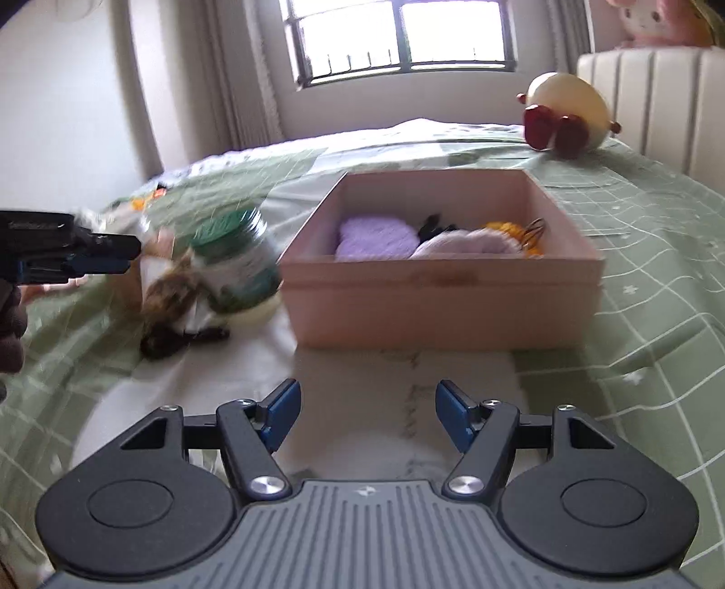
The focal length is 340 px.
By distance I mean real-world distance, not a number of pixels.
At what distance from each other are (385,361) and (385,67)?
6.950 ft

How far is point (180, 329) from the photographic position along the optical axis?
26.3cm

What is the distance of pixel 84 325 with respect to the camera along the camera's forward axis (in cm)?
30.7

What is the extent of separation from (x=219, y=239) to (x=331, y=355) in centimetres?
12.4

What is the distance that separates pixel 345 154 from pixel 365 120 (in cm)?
135.5

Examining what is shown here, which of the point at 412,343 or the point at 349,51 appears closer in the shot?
the point at 412,343

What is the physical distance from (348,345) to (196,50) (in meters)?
2.430

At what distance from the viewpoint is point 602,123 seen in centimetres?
54.3

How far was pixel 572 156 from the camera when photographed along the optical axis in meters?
0.581

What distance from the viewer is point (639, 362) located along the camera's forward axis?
6.23 inches

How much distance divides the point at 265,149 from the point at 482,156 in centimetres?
87.6

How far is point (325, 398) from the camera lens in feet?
0.636

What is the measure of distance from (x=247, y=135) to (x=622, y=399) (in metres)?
2.339

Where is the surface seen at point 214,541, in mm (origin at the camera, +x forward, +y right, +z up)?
(39, -24, -36)

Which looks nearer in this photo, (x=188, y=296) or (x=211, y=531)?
(x=211, y=531)

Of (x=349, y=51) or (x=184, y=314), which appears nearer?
(x=184, y=314)

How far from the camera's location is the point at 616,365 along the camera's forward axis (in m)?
0.167

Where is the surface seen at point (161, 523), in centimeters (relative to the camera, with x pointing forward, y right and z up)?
(3.9, -3.4, -3.6)

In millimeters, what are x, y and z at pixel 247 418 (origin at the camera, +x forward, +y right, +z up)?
(82, -32, -29)

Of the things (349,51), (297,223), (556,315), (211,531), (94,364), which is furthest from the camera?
(349,51)

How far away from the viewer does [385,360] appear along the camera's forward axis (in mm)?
212

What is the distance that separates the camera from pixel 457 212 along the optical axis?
1.106 feet

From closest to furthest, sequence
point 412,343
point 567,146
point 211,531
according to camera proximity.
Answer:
point 211,531 < point 412,343 < point 567,146
